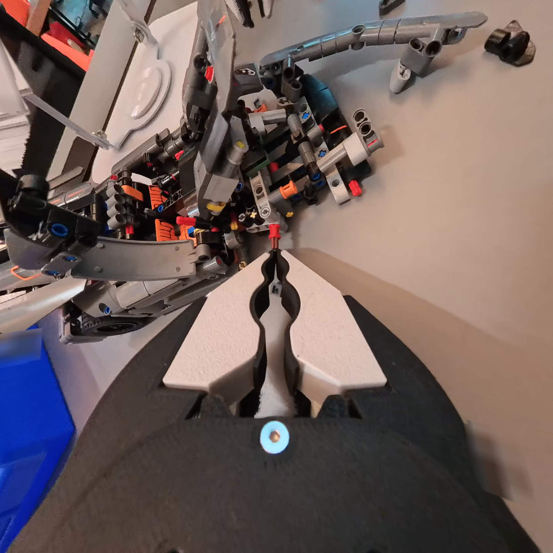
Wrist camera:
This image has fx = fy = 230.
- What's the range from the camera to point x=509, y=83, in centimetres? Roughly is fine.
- Around 11 cm.
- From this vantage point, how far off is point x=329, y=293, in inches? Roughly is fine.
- Around 4 in.
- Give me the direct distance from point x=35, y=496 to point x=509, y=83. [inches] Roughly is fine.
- Around 19 in.
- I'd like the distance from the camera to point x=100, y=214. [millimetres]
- Around 152 mm.
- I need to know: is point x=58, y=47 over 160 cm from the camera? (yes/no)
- Yes.
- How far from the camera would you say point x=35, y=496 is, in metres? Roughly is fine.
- Around 0.23 m.
